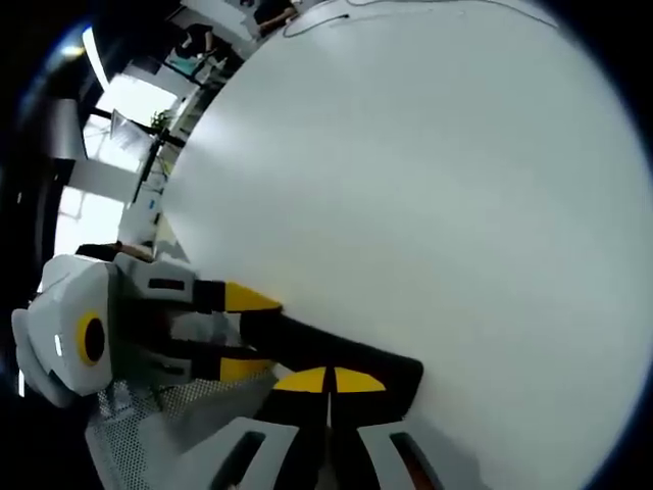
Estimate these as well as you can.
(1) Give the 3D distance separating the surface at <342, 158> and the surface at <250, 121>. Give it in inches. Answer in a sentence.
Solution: The surface at <342, 158> and the surface at <250, 121> are 8.8 in apart.
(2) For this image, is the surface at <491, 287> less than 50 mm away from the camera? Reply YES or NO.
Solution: NO
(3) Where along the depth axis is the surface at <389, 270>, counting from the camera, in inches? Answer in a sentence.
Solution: Measured from the camera, the surface at <389, 270> is 5.0 in away.
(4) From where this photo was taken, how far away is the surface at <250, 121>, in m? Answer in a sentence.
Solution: The surface at <250, 121> sits 0.273 m from the camera.
